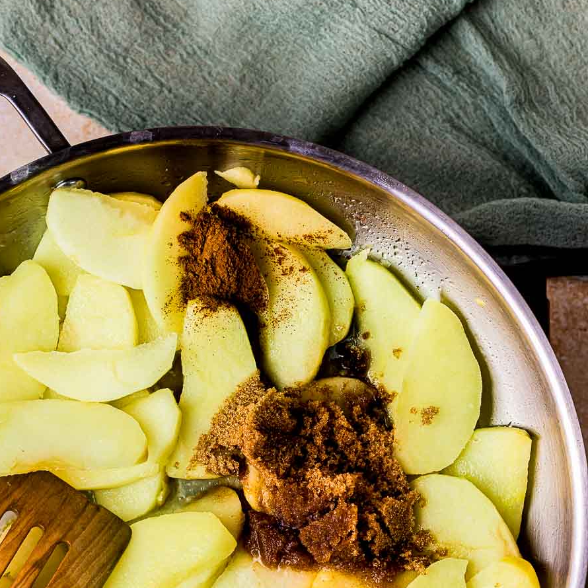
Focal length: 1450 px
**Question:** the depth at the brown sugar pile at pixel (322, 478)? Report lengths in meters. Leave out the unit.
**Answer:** 0.56

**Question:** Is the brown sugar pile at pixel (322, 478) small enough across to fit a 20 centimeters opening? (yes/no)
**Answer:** Yes

